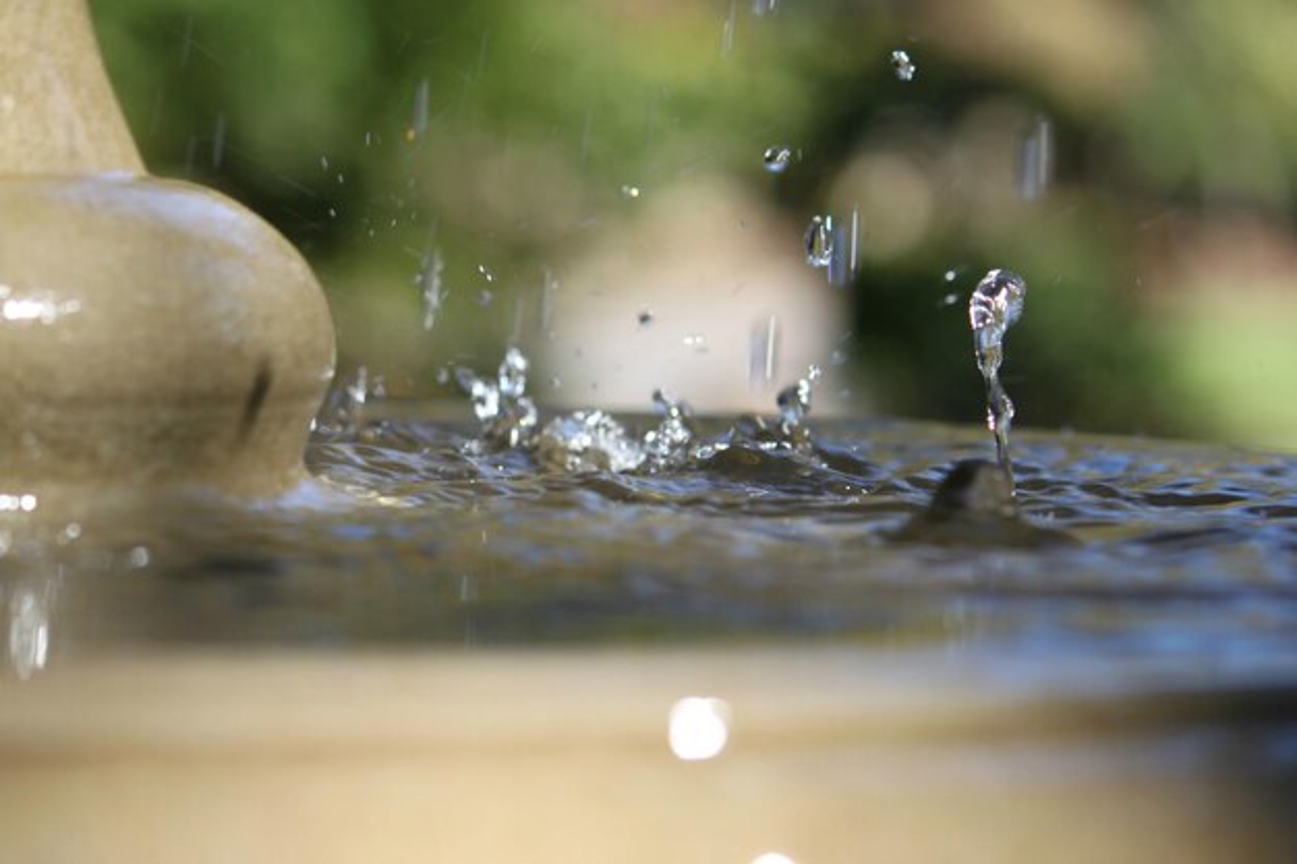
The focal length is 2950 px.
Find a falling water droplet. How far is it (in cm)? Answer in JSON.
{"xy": [991, 349], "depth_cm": 63.6}
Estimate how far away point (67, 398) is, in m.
0.458
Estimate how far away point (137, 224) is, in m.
0.464
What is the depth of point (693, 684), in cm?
35.4
